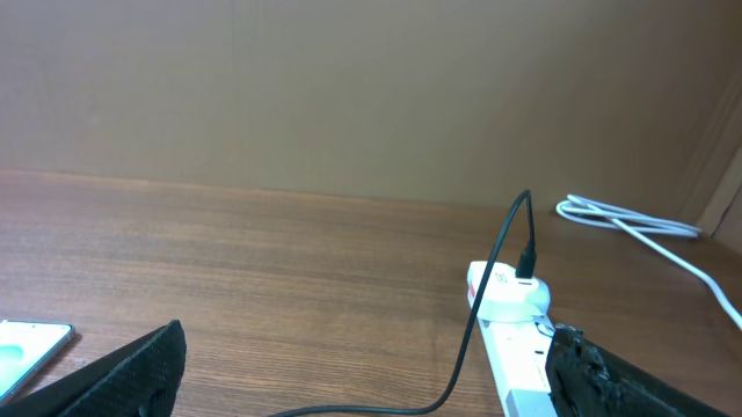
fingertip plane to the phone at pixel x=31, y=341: 16.1 cm.
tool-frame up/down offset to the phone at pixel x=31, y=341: Down: 15.8 cm.
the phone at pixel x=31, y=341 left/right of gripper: Left.
